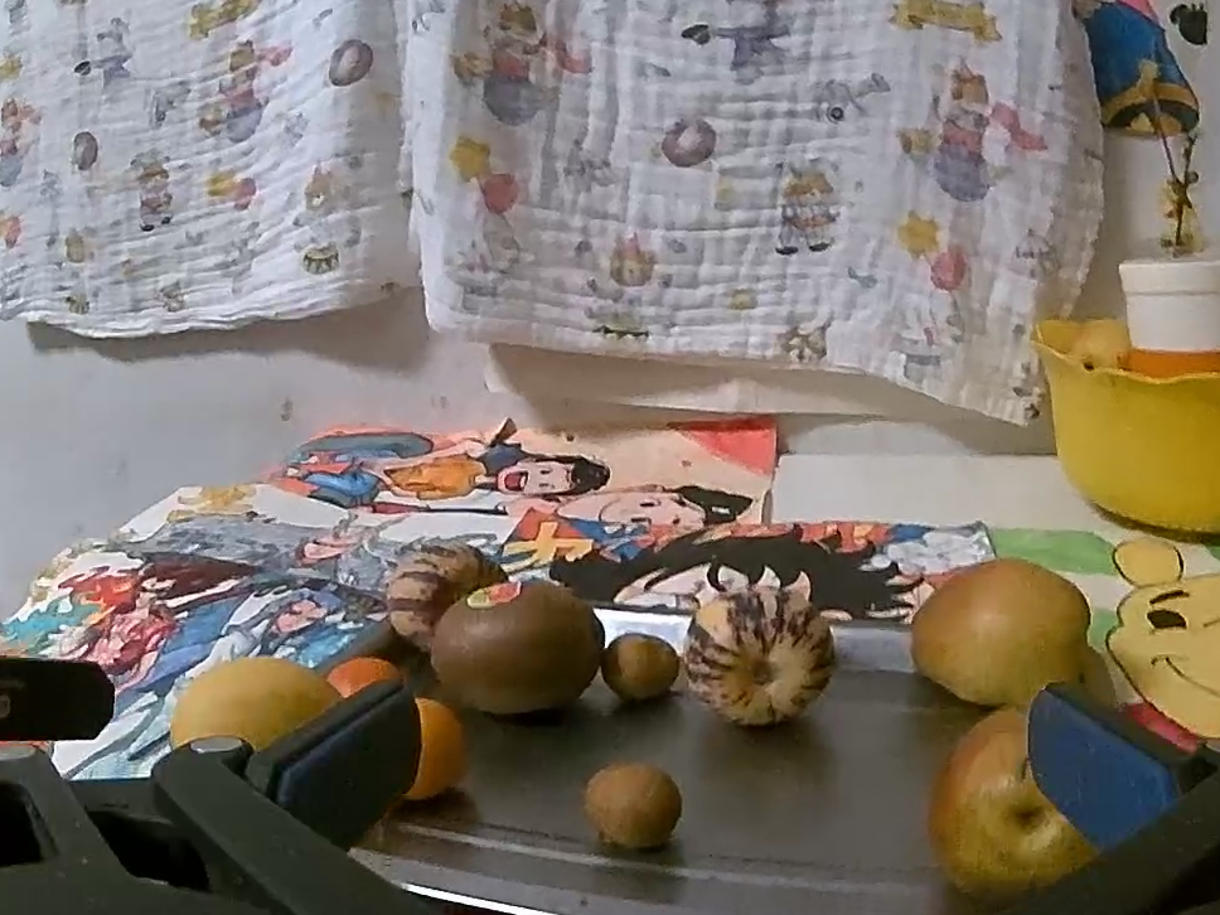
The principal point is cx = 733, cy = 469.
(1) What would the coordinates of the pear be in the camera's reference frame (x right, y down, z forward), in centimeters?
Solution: (6.3, 7.9, 20.0)
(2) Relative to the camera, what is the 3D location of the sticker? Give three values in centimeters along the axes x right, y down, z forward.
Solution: (-8.5, 4.9, 33.6)
